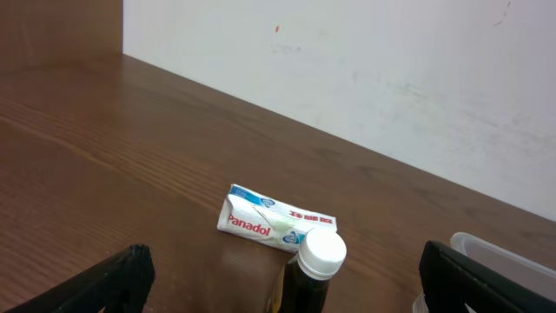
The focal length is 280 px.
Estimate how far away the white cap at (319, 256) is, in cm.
18.5
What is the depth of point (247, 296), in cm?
26.2
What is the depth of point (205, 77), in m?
0.655
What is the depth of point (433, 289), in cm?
8.7
